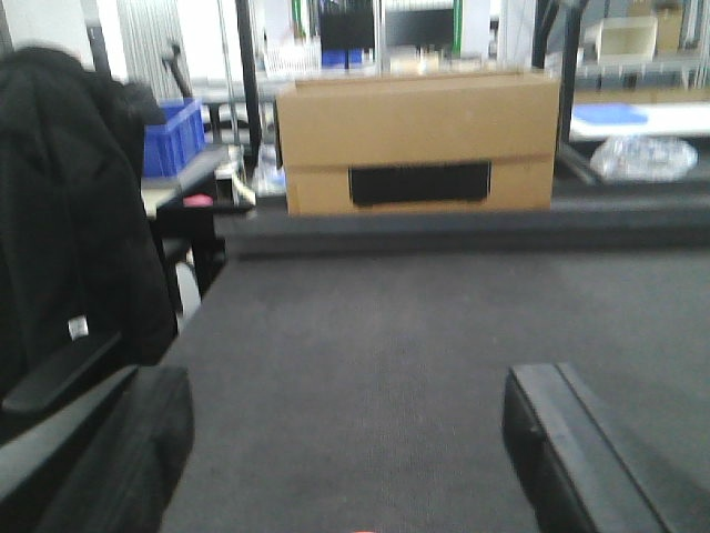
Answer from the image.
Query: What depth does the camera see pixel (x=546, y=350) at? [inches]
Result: 26.5 in from the camera.
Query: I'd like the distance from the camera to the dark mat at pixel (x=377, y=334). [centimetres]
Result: Estimated at 72.2 cm.
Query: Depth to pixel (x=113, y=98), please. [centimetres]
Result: Roughly 110.3 cm.
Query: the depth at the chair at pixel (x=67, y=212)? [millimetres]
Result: Somewhere near 976 mm.
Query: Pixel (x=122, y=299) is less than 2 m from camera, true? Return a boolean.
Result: True
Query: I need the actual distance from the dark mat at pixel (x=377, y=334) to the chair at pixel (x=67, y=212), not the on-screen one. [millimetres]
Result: Around 617 mm, point to point.
